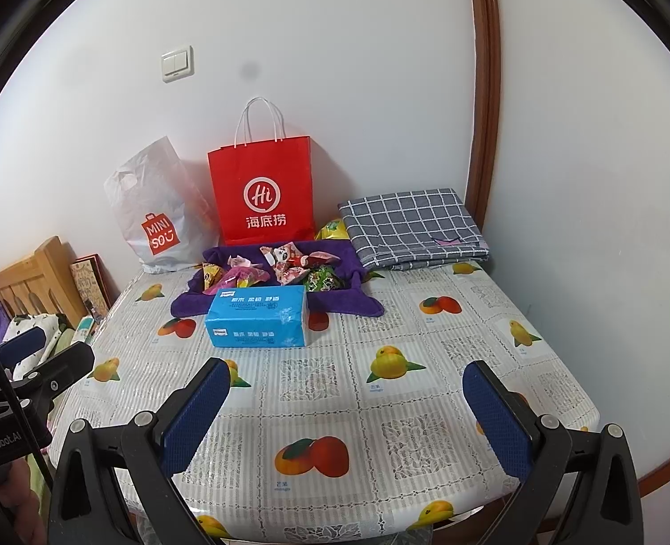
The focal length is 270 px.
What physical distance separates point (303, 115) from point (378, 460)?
0.696 meters

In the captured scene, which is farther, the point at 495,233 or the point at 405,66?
the point at 495,233

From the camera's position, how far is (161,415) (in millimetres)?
66

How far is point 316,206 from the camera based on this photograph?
0.729 m

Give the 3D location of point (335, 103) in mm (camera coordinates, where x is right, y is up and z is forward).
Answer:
(-3, 414, 582)

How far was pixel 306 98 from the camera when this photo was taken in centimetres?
56.8

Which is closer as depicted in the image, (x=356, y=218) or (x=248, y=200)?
(x=248, y=200)

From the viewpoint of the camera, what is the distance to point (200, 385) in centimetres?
8.5

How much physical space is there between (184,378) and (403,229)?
56.7 cm

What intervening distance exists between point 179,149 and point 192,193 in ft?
0.494

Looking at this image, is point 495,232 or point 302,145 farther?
point 495,232

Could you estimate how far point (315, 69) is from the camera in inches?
20.73

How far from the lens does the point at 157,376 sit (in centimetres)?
34.8

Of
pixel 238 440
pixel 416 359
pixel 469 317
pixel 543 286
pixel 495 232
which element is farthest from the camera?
pixel 495 232

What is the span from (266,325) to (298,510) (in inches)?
10.08

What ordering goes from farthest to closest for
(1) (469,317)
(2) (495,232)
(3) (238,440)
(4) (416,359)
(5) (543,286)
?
(2) (495,232), (5) (543,286), (1) (469,317), (4) (416,359), (3) (238,440)

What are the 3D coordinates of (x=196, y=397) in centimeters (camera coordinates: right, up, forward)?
(-4.9, -4.2, 7.9)

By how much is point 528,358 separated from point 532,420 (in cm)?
38.3

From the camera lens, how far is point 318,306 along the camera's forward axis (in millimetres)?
473

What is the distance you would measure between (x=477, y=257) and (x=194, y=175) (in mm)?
760

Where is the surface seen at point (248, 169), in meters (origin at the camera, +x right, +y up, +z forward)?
(-0.190, 0.225, 0.552)

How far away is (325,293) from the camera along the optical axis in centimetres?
46.5

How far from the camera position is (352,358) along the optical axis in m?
0.386
